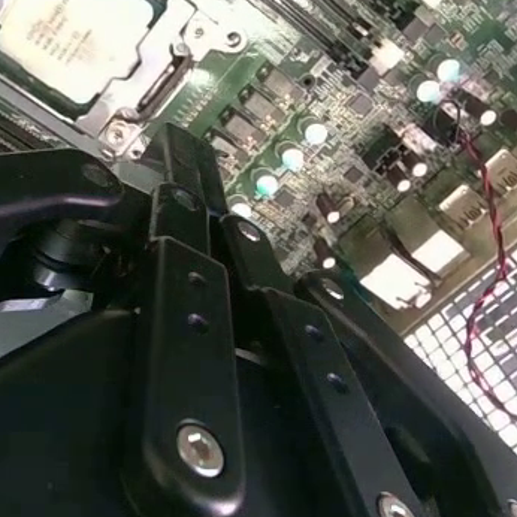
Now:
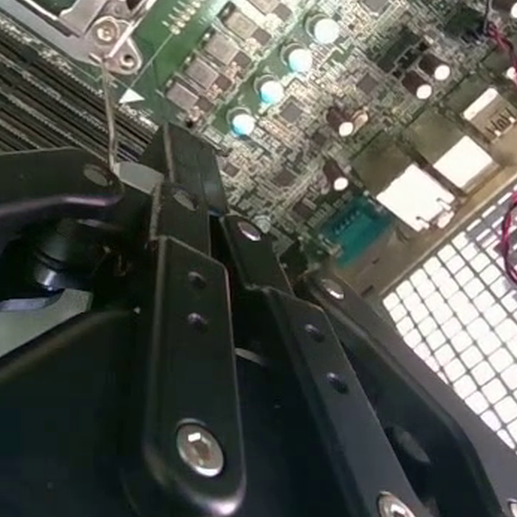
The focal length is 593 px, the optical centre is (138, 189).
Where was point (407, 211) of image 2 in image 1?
[387, 293]
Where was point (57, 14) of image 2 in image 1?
[74, 119]
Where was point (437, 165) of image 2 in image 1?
[414, 253]
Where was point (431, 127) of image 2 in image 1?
[410, 213]
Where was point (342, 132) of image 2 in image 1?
[330, 219]
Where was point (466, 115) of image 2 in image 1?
[441, 207]
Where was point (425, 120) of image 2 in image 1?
[405, 205]
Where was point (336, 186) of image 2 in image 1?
[325, 264]
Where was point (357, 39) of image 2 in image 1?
[344, 137]
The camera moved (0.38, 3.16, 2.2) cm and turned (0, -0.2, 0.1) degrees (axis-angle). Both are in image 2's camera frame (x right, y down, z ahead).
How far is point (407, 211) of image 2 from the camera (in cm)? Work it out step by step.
Match in image 1: (387, 293)
Lens distortion: small
With the camera's turn undone = (387, 293) rotated by (0, 0.2, -0.1) degrees = (390, 293)
Shift in y = 293 - 211 = 82 px
Pixels from centre = 293 - 189 = 104 px
Depth = (focal length × move down - pixels from centre × move ahead) / shift = (593 × 3.16 - 104 × 2.2) / 82 = (1873.88 - 228.8) / 82 = 1645.08 / 82 = 20.1 cm
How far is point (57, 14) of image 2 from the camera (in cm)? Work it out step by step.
Match in image 1: (74, 119)
Lens distortion: small
With the camera's turn undone = (74, 119) rotated by (0, 0.2, -0.1) degrees = (76, 119)
Shift in y = 119 - 14 = 105 px
Pixels from centre = 119 - 189 = -70 px
Depth = (focal length × move down - pixels from centre × move ahead) / shift = (593 × 3.16 - (-70) × 2.2) / 105 = (1873.88 - (-154)) / 105 = 2027.88 / 105 = 19.3 cm
